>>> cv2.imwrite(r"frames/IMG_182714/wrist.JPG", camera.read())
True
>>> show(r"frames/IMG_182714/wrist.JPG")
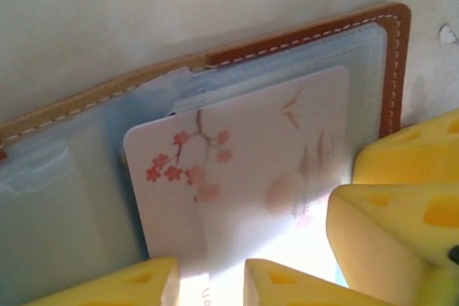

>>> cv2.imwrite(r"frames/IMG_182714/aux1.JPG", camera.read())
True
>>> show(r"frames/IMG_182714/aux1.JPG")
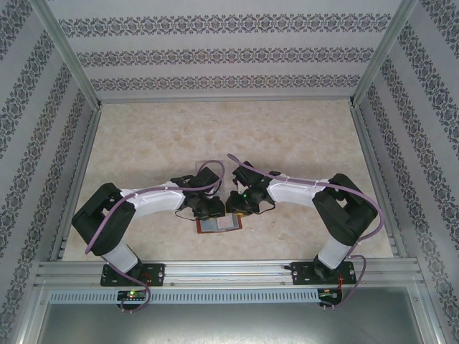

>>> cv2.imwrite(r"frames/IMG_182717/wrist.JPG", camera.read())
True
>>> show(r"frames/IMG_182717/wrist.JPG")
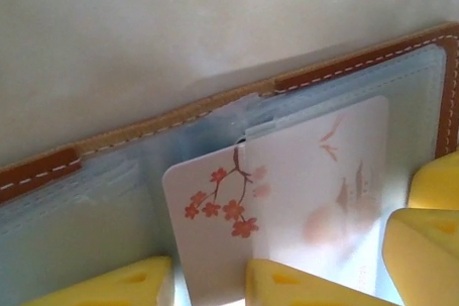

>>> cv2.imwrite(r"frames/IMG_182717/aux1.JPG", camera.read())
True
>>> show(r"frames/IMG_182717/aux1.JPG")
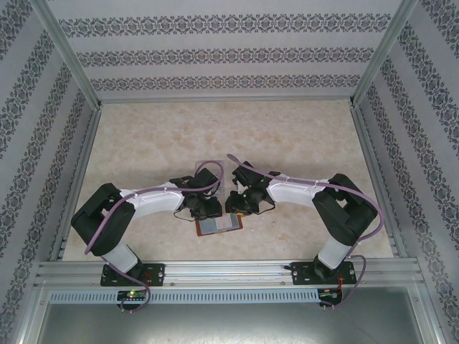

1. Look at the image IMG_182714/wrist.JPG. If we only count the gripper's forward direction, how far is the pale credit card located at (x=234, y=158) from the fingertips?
8 millimeters.
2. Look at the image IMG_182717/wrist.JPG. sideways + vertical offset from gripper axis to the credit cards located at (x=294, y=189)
Right 21 millimeters, up 16 millimeters.
